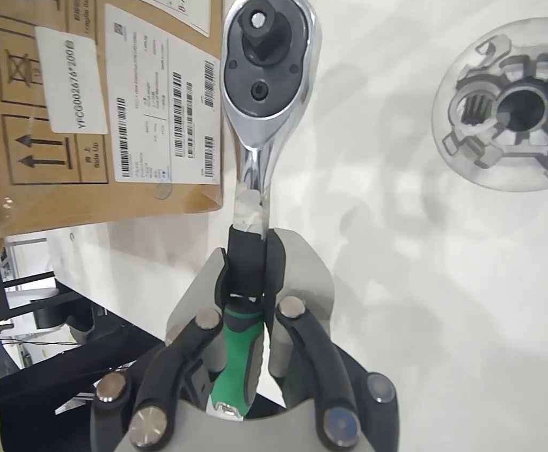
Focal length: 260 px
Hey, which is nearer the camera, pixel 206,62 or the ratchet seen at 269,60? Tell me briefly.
The ratchet seen at 269,60, I think.
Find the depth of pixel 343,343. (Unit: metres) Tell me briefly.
It's about 0.196 meters away.
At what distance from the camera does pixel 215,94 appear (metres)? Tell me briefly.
I'd say 0.211 meters.
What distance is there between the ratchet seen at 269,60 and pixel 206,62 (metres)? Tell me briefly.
Best guess: 0.139 meters.
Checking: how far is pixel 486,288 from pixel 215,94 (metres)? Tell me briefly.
About 0.228 meters apart.
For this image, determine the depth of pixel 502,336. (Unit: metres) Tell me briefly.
It's about 0.142 meters away.
